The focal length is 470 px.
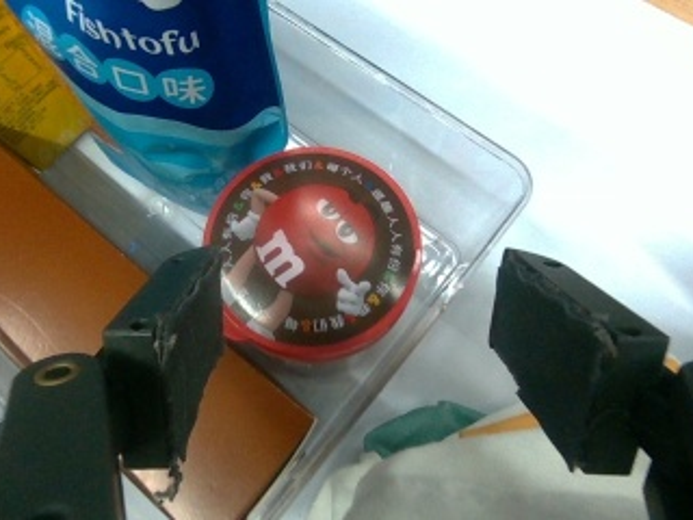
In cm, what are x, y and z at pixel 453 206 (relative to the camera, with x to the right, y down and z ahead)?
(5.1, -2.6, 23.1)

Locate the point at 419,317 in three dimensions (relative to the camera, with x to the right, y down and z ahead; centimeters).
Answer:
(3.2, 2.6, 21.4)

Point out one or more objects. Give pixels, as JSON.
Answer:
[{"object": "red candy tub", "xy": [315, 254]}, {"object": "clear tray", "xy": [490, 176]}]

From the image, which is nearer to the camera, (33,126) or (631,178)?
(33,126)

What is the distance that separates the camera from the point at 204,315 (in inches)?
3.27

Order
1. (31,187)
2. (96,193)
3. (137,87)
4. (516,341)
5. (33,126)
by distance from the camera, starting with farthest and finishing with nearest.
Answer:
(96,193) > (33,126) > (31,187) > (137,87) > (516,341)

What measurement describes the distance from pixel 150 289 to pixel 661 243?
23.5 cm

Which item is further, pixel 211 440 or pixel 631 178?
pixel 631 178

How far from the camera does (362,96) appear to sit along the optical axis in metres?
0.25

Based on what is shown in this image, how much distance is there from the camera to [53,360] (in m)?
0.07

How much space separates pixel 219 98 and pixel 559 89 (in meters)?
0.20

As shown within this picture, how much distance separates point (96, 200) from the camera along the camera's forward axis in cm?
22.3

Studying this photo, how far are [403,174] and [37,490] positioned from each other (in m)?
0.21

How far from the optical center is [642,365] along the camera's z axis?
2.76 inches

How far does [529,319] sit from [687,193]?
203 millimetres

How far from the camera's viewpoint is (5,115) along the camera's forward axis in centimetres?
18.7

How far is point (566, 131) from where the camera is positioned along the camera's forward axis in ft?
0.81

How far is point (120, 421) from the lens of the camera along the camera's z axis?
0.07 metres
